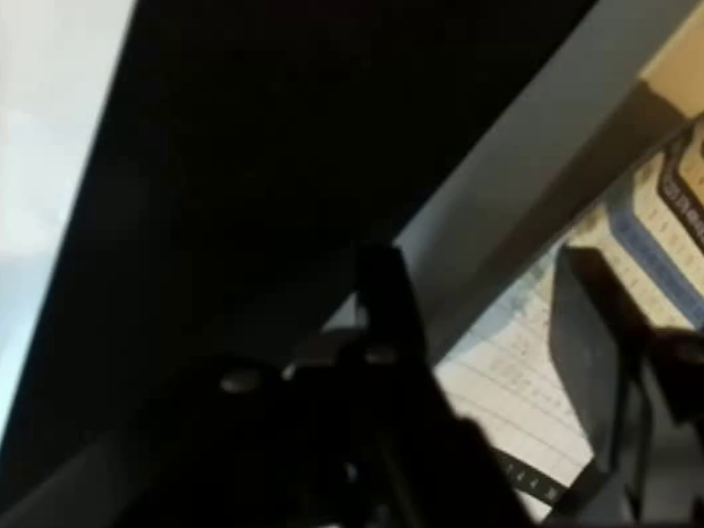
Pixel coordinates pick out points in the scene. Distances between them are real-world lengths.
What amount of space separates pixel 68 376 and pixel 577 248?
0.292 feet

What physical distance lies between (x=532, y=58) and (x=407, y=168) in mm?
32

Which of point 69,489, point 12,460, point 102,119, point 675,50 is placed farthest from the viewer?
point 675,50

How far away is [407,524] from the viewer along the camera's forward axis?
0.091m

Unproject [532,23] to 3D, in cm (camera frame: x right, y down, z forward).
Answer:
(3.2, -4.3, 17.2)

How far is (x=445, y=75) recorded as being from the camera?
165mm

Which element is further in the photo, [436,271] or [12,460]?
[436,271]

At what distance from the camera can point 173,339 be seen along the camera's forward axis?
0.519ft

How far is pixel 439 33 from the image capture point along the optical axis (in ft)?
0.521

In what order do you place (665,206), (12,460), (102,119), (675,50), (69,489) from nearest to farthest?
1. (69,489)
2. (102,119)
3. (12,460)
4. (675,50)
5. (665,206)

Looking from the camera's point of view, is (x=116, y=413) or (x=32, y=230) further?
(x=116, y=413)

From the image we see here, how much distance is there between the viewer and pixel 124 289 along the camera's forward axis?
0.147 metres

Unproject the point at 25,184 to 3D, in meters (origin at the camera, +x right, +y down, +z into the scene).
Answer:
(-0.043, -0.011, 0.127)

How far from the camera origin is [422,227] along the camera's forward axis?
17.9 cm

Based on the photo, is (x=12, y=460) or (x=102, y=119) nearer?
(x=102, y=119)

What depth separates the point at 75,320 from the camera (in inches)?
5.67

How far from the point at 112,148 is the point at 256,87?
24 mm

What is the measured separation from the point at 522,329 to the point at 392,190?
0.038 m

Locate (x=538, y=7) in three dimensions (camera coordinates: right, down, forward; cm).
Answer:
(3.3, -4.5, 17.1)

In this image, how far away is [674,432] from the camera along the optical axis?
11.9cm

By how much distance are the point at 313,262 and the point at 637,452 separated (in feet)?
0.203

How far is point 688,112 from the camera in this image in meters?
0.182
